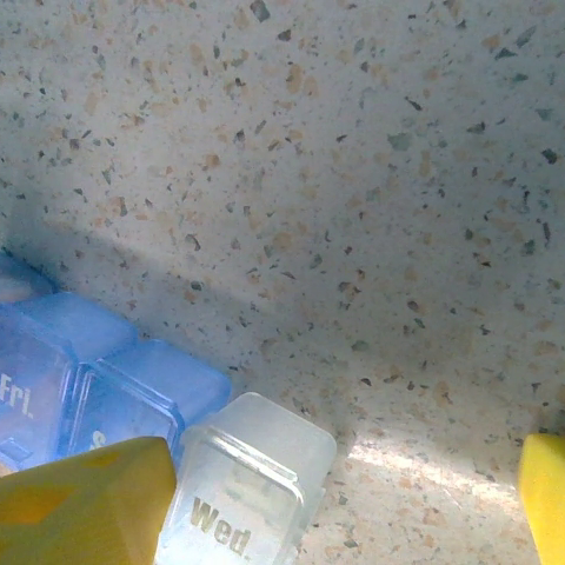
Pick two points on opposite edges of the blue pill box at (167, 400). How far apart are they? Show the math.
Real size ≈ 3.3 cm
Endpoints: (73, 396), (225, 404)
Size in pixels = √((225 - 73)² + (404 - 396)²) = 152 px
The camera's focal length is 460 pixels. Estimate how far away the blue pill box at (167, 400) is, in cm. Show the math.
Distance from the camera = focal length × real size / size in pixels = 460 × 3.3 / 152 = 10.0 cm
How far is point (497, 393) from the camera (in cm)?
9.3
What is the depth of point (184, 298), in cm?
11.3
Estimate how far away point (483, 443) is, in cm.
9.5
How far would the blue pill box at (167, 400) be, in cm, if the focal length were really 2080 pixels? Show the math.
Distance from the camera = focal length × real size / size in pixels = 2080 × 3.3 / 152 = 45.2 cm
